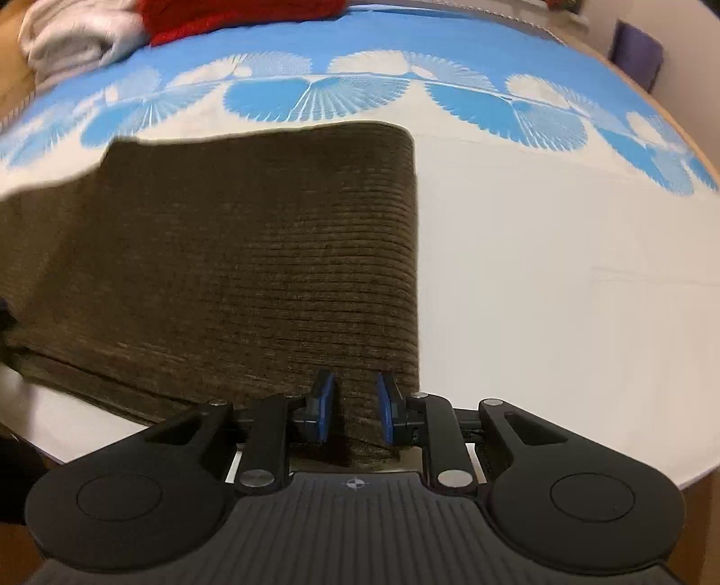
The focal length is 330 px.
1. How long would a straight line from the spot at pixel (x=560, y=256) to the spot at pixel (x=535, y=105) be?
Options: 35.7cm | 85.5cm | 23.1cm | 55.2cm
35.7cm
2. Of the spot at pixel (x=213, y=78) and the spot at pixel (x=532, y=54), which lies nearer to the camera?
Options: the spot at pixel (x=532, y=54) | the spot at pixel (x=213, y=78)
the spot at pixel (x=213, y=78)
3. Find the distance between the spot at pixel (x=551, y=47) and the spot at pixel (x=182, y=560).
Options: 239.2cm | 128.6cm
128.6cm
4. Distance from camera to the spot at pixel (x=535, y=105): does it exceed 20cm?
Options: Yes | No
Yes
